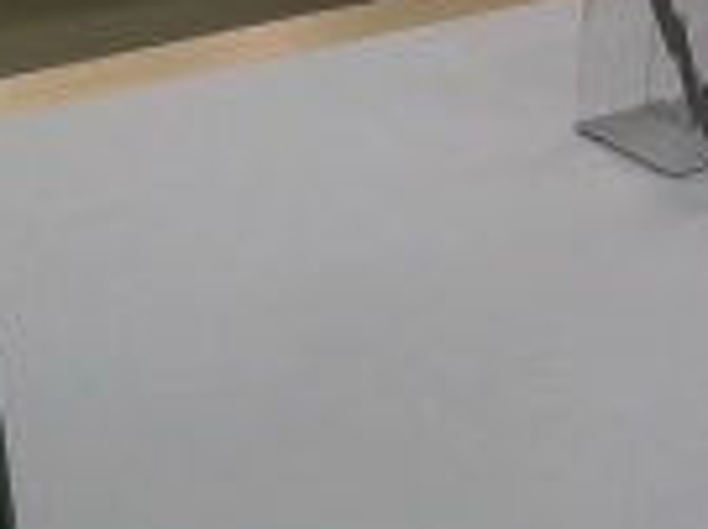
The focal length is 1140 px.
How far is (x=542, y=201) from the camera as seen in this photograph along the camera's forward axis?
0.40 m

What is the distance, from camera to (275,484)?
0.885ft

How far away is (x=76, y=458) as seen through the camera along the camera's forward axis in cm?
27.9

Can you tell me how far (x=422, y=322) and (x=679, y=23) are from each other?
0.492 ft

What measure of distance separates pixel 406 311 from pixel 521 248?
0.06m

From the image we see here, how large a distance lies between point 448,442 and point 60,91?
329 mm

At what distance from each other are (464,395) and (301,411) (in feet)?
0.14

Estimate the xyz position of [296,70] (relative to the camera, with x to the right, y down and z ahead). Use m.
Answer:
(-0.024, -0.084, 0.506)

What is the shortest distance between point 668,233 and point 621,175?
44 millimetres

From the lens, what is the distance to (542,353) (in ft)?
1.03

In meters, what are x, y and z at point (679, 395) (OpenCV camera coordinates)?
(0.087, 0.035, 0.299)

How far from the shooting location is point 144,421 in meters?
0.29

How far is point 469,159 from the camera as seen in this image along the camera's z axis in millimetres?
428

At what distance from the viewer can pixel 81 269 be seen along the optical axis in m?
0.36

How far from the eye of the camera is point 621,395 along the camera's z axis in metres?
0.30

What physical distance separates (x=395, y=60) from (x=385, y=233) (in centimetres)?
16.4

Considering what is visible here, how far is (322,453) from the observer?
10.98 inches

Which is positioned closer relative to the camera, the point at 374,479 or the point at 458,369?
the point at 374,479

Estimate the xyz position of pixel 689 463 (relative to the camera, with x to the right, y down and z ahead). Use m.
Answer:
(0.083, 0.049, 0.274)
